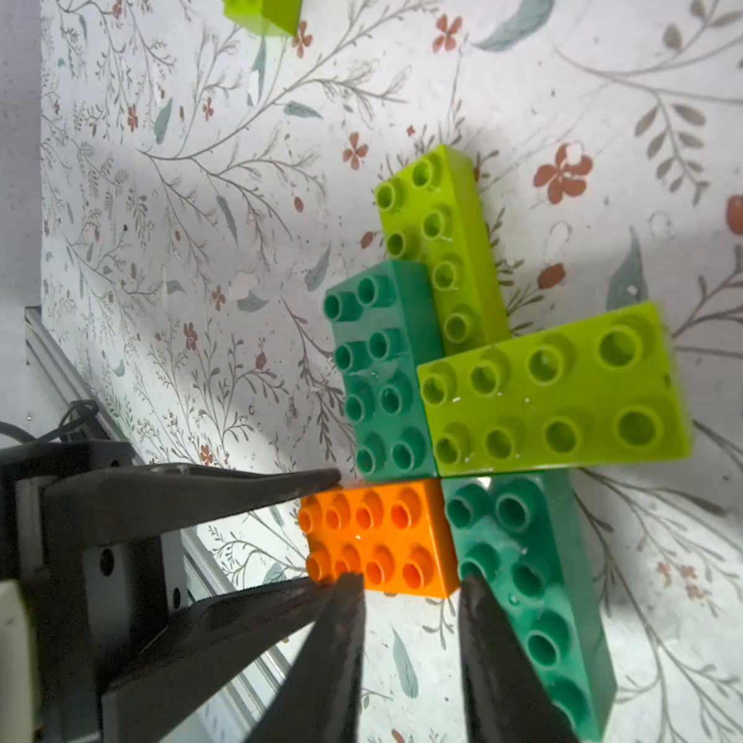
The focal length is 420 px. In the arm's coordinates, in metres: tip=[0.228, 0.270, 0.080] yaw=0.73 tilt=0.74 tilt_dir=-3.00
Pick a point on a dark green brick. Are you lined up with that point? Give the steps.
Dark green brick: at (530, 577)
Spot straight below the gripper: (468, 555)
Gap right in the image: about 0.016 m
Gap up in the image: about -0.001 m
Image right, in the arm's axes = (cos(yaw), sin(yaw)) = (cos(0.73), sin(0.73)) = (0.745, 0.667)
Image up, in the arm's axes = (-sin(yaw), cos(yaw)) = (-0.667, 0.745)
Move = gap right * image right + gap up * image up = 0.016 * (0.745, 0.667) + (-0.001) * (-0.667, 0.745) = (0.013, 0.010) m
Target = tip + move = (0.228, 0.270) + (0.013, 0.010) = (0.241, 0.280) m
Distance to move = sqrt(0.013^2 + 0.010^2) = 0.016 m
Lined up (within 0.02 m)? 0.016 < 0.02, so yes
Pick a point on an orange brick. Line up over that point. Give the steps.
Orange brick: at (378, 534)
Spot straight below the gripper: (468, 555)
Gap right in the image: about -0.032 m
Gap up in the image: about -0.003 m
Image right, in the arm's axes = (cos(yaw), sin(yaw)) = (cos(0.73), sin(0.73)) = (0.745, 0.667)
Image up, in the arm's axes = (-sin(yaw), cos(yaw)) = (-0.667, 0.745)
Move = gap right * image right + gap up * image up = -0.032 * (0.745, 0.667) + (-0.003) * (-0.667, 0.745) = (-0.022, -0.024) m
Target = tip + move = (0.228, 0.270) + (-0.022, -0.024) = (0.206, 0.246) m
Distance to move = sqrt((-0.022)^2 + (-0.024)^2) = 0.033 m
Lined up before moving (within 0.02 m)? 0.033 >= 0.02, so no
